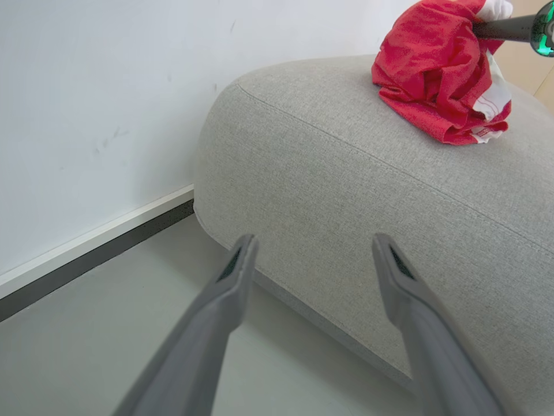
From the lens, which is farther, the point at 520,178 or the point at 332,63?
the point at 332,63

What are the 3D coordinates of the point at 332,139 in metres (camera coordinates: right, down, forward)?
(0.060, -0.073, 0.297)

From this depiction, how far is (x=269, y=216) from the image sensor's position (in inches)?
13.82

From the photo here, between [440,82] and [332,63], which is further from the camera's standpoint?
[332,63]

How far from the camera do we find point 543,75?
1064 millimetres

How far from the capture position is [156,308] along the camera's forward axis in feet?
1.491

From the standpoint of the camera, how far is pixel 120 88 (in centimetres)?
38.7

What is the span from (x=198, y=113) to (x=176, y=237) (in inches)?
9.46

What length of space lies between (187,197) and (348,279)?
0.397 meters

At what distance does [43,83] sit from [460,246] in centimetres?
45.7

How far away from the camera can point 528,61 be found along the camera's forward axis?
1075 millimetres

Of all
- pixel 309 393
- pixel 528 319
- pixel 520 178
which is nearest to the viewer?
pixel 528 319

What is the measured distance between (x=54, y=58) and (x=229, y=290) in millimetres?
368

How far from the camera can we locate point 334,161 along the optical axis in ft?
0.959

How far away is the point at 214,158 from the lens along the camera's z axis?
0.374 metres

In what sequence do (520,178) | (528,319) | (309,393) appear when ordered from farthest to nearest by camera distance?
(309,393)
(520,178)
(528,319)

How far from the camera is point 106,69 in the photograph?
363 mm

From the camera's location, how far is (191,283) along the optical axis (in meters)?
0.502

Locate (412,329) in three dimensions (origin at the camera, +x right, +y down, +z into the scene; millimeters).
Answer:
(35, 32, 68)

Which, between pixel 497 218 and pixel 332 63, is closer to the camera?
pixel 497 218

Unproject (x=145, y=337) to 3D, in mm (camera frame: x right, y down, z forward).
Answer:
(-190, 189, 416)

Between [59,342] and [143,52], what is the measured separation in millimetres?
403

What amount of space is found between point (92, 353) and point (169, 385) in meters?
0.430
